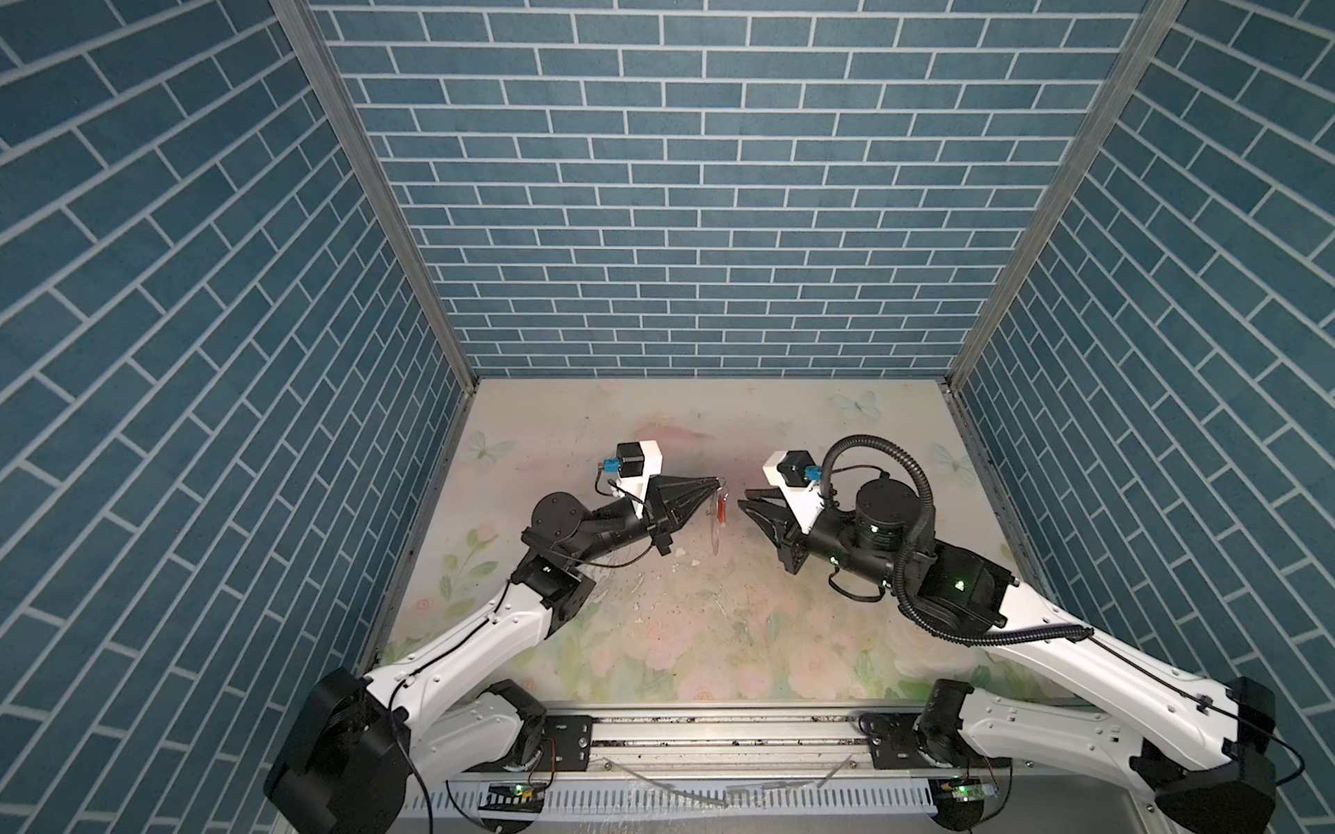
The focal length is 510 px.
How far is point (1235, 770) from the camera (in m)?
0.389
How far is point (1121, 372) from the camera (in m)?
0.796
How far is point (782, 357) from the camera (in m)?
1.226
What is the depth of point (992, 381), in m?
1.135
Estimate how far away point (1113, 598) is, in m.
0.812
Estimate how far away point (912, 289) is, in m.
1.082
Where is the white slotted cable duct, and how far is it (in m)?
(836, 796), 0.715 m
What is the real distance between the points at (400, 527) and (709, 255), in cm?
79.8
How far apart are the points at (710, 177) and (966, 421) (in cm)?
81.8
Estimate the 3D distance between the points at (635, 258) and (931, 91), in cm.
56.9
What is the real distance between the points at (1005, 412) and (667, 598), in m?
0.804
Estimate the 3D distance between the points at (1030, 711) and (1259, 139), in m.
0.719
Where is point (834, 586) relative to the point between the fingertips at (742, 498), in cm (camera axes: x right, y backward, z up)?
9.7, 7.7, -8.8
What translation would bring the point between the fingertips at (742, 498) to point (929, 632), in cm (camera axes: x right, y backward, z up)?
15.9, 17.6, -10.0
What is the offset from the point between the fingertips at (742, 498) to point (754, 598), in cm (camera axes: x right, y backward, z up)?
4.3, -24.1, -20.9
